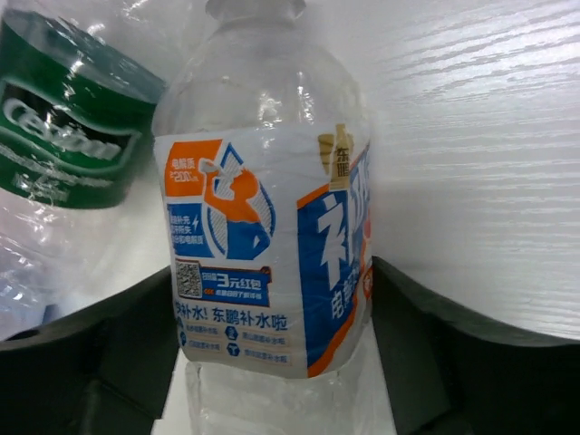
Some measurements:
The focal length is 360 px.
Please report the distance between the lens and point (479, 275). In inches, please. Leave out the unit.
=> 5.4
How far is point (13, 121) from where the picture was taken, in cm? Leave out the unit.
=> 12.0
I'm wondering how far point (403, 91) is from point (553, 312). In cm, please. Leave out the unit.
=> 9.8
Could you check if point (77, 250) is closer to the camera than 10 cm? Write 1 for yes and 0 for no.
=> 0
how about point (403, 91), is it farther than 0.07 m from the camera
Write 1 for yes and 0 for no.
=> 1
